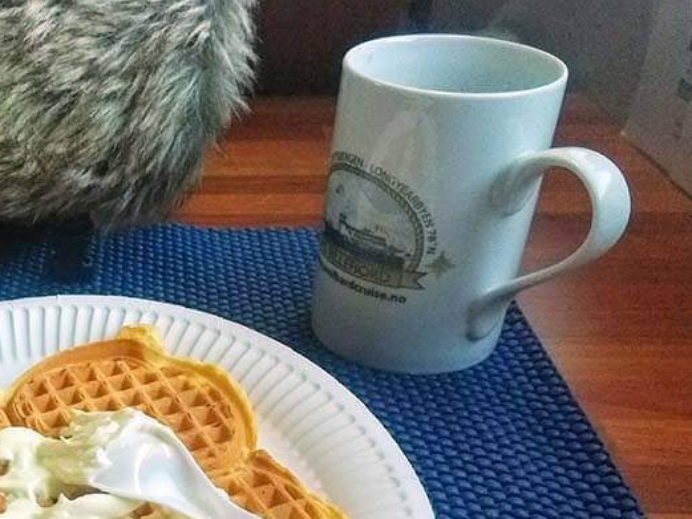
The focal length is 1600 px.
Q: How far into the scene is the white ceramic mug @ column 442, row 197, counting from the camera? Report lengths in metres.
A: The depth is 0.490 metres.
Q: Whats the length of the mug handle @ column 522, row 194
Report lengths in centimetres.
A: Around 6.8 centimetres long.
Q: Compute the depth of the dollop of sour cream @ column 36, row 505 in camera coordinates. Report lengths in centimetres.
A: Roughly 42.5 centimetres from the viewpoint.
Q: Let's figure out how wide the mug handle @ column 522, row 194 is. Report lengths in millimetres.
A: 39 millimetres
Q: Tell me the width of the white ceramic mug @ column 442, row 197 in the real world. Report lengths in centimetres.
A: 8.9 centimetres or so.
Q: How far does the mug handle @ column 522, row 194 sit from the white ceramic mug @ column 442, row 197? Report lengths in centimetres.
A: Estimated: 2.6 centimetres.
